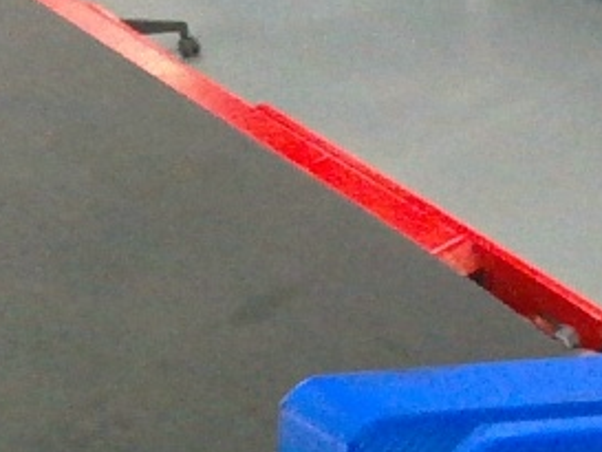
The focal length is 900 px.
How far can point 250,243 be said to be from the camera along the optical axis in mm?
544

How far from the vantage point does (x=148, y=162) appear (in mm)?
634

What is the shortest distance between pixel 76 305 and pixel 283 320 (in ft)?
0.374

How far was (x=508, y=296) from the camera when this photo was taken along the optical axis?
20.35 inches

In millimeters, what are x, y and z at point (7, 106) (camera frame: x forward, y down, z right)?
(718, -89, -217)

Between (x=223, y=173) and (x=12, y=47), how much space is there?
11.66 inches

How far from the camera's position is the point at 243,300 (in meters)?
0.500

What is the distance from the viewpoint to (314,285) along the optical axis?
1.661 ft

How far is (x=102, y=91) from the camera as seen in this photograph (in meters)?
0.732

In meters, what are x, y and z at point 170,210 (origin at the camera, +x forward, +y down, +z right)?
(0.582, -0.009, -0.080)

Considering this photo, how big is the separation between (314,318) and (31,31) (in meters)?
0.479

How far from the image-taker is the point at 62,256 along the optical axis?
1.800 ft

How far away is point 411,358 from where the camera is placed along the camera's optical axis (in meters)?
0.452

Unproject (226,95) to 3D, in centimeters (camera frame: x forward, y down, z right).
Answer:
(71.3, -10.1, -5.6)

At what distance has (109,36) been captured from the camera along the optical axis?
820mm
